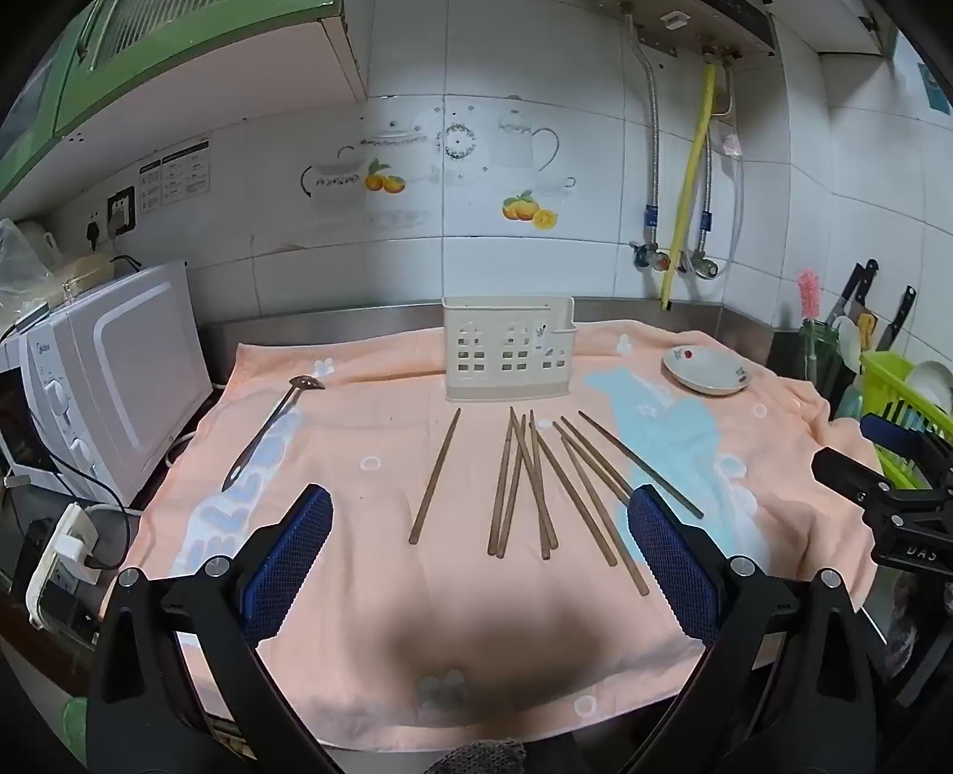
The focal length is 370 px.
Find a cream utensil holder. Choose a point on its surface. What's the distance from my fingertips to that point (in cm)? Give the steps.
Where the fingertips would meet: at (479, 480), depth ≈ 13.1 cm
Cream utensil holder: at (507, 352), depth ≈ 51.1 cm
Ahead = object depth − fingertip depth = 51.1 − 13.1 = 38.0 cm
Right of the fingertips ≈ 3.9 cm
Down from the fingertips ≈ -8.0 cm
Total distance = √(ahead² + right² + down²) = √(38.0² + 3.9² + (-8.0)²) = 39.0 cm
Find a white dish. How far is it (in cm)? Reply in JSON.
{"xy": [706, 370], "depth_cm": 62.6}
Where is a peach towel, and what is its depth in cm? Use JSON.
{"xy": [388, 596], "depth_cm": 25.6}
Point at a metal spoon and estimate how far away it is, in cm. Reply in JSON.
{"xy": [268, 429], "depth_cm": 42.8}
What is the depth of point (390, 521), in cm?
33.0
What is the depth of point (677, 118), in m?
0.510
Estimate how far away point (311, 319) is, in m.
0.559
